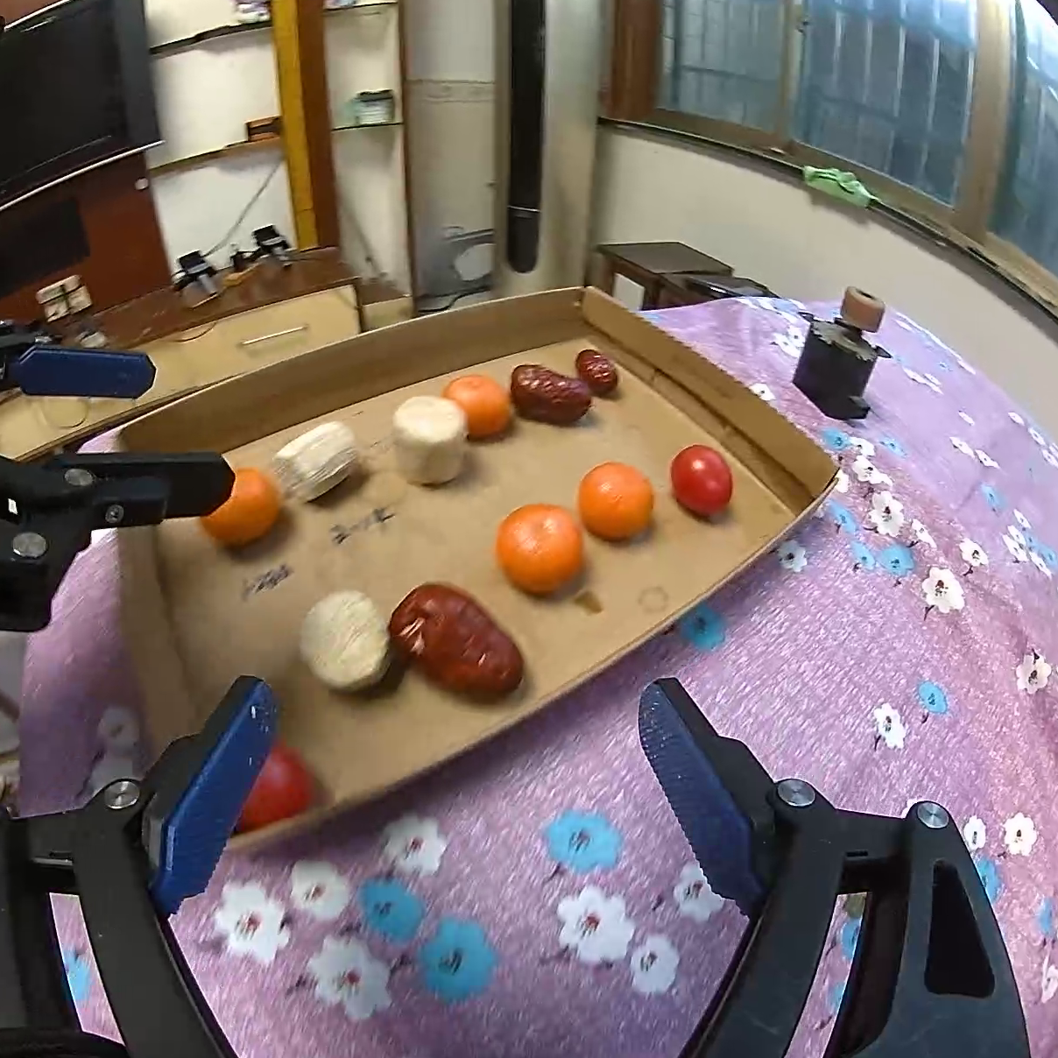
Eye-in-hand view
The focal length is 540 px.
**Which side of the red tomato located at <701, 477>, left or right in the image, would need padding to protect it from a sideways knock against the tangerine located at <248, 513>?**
left

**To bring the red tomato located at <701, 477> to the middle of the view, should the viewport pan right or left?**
right

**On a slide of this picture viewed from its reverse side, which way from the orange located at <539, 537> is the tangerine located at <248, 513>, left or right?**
right

